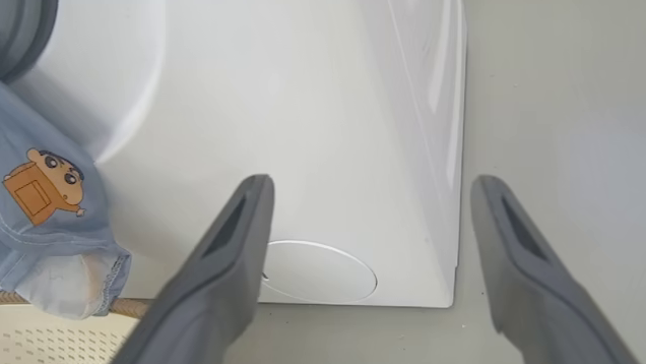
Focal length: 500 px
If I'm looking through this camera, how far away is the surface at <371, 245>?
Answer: about 36cm
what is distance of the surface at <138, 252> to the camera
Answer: about 45cm
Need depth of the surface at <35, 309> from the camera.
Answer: about 43cm
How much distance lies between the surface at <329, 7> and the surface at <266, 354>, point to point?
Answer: about 36cm
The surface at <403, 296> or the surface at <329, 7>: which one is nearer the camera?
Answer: the surface at <329, 7>
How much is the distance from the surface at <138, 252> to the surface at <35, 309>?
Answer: about 9cm
